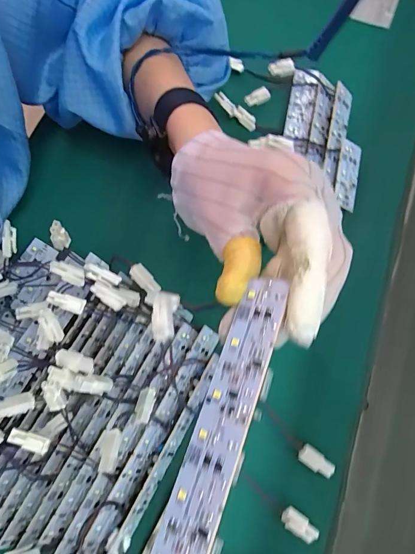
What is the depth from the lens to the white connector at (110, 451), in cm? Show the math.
Edge pixels: (114, 428), (105, 474)
True size across the line of sight ≈ 3.0 cm
Size in pixels = √((114 − 105)² + (474 − 428)²) = 47 px
Focal length ≈ 370 px
Depth = focal length × true size / size in pixels = 370 × 3.0 / 47 = 23.6 cm
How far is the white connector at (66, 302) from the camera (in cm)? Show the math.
Edge pixels: (46, 297), (84, 308)
True size across the line of sight ≈ 2.7 cm
Size in pixels = √((84 − 46)² + (308 − 297)²) = 40 px
Depth = focal length × true size / size in pixels = 370 × 2.7 / 40 = 25.0 cm
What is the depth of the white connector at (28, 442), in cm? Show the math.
Edge pixels: (9, 435), (48, 448)
True size across the line of sight ≈ 2.7 cm
Size in pixels = √((48 − 9)² + (448 − 435)²) = 41 px
Depth = focal length × true size / size in pixels = 370 × 2.7 / 41 = 24.4 cm
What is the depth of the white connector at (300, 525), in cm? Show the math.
Edge pixels: (282, 512), (317, 539)
True size across the line of sight ≈ 3.3 cm
Size in pixels = √((317 − 282)² + (539 − 512)²) = 44 px
Depth = focal length × true size / size in pixels = 370 × 3.3 / 44 = 27.8 cm
